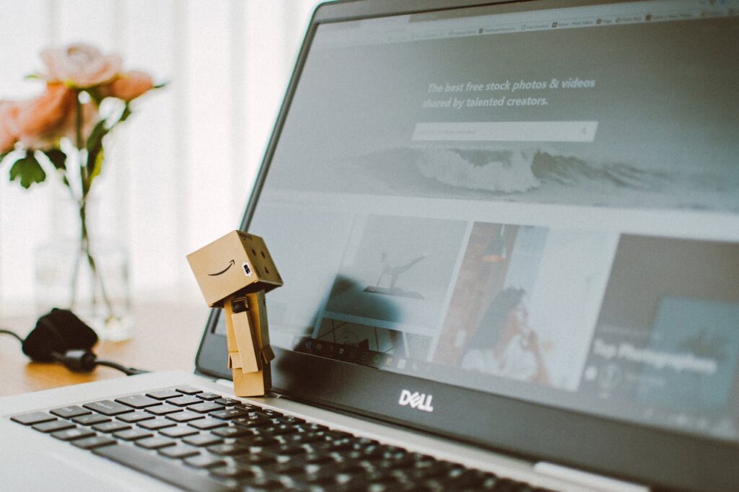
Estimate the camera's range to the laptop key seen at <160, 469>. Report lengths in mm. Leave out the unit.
431

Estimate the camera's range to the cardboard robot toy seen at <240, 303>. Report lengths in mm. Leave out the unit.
532

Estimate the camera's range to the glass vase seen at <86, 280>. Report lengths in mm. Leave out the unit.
779

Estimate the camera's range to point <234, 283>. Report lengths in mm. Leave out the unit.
525

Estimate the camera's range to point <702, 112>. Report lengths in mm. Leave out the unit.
475

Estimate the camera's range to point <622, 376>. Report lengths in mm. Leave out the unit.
454

